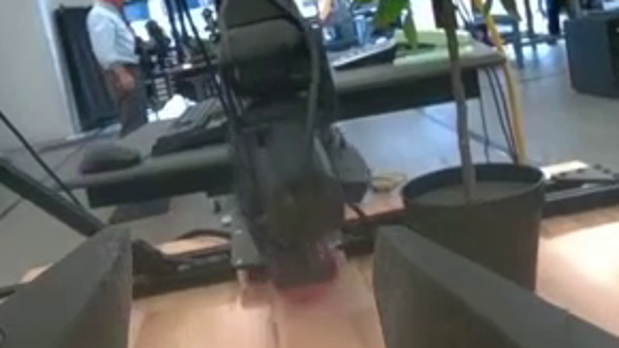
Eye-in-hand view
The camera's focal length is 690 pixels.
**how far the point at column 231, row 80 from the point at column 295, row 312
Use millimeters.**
261 mm

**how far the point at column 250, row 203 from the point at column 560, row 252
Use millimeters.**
302 mm

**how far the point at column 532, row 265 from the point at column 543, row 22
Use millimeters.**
5160 mm

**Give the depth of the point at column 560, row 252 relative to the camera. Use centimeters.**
71.0 cm

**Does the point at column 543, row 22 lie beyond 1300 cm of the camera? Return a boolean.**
False

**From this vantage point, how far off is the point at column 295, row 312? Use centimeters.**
67.6 cm

